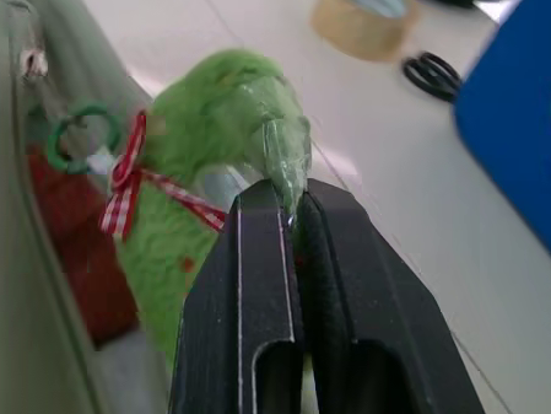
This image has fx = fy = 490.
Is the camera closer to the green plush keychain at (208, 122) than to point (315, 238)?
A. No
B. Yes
A
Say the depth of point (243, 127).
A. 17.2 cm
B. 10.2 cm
B
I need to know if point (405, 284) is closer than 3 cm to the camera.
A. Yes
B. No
B
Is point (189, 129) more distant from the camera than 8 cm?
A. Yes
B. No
A
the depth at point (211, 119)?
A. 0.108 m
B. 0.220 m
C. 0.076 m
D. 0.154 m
A
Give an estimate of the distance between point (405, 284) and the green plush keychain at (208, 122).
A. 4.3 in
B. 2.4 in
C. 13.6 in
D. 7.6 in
B
